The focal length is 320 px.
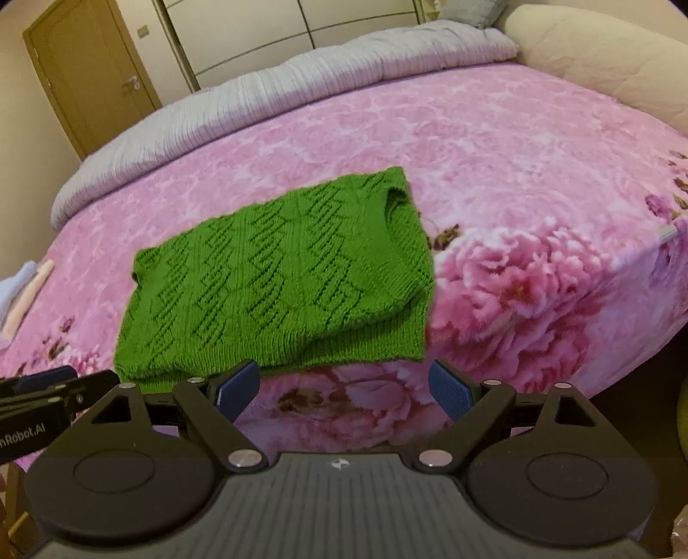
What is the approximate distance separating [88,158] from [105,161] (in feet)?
1.218

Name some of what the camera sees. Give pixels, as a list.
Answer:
- wooden door [90,72]

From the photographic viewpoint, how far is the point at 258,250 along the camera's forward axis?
0.345 metres

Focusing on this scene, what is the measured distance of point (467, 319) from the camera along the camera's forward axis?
0.855 feet

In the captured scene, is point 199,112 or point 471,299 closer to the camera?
point 471,299

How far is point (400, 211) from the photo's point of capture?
35.5cm

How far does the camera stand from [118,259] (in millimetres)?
550

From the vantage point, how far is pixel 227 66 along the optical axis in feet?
5.521

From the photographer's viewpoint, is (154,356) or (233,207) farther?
(233,207)

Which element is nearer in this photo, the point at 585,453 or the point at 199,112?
the point at 585,453

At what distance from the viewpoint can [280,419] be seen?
0.315 meters

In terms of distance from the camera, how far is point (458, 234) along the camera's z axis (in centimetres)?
32.1

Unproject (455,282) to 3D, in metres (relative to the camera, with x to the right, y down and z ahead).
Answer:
(0.107, -0.009, 0.283)

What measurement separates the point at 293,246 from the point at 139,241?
1.440 feet

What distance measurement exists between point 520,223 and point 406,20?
233.8 cm

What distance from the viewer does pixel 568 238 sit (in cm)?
27.3

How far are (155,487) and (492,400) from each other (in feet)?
0.276

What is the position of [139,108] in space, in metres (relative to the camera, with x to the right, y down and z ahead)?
(-1.446, -1.326, 1.696)
